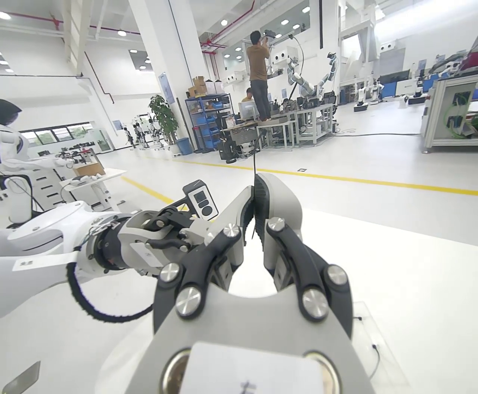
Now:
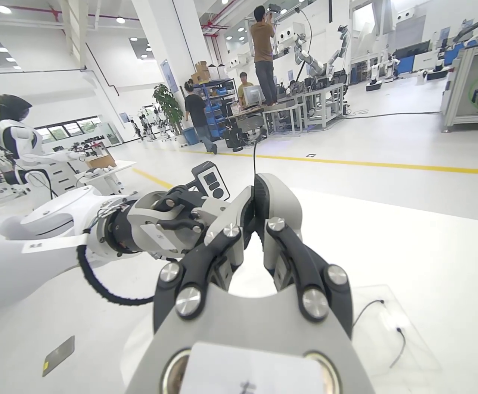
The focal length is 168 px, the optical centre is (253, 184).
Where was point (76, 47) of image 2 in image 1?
[74, 55]
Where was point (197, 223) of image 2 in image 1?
[184, 243]
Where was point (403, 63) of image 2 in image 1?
[387, 88]
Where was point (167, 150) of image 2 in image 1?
[160, 159]
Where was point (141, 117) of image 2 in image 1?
[135, 125]
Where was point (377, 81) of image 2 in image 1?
[363, 103]
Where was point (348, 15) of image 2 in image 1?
[337, 43]
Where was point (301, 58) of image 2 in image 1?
[294, 80]
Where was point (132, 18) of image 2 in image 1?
[133, 32]
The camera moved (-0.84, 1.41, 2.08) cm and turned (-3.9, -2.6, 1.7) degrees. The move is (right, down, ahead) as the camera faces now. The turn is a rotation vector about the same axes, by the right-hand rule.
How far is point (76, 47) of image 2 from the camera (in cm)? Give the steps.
Match in image 1: (74, 55)
Lens distortion: small
Corrected for the turn = (74, 55) rotated by (3.9, 2.6, -1.7) degrees = (77, 48)
Shift in x = 77 - 76 = 1 px, too small to triangulate
Estimated depth: about 523.7 cm
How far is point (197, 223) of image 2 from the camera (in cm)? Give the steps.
Match in image 1: (184, 243)
Lens distortion: small
Corrected for the turn = (184, 243) rotated by (3.9, 2.6, -1.7) degrees = (196, 231)
Shift in y = 231 - 223 = 8 px, too small to triangulate
Estimated depth: about 14.7 cm
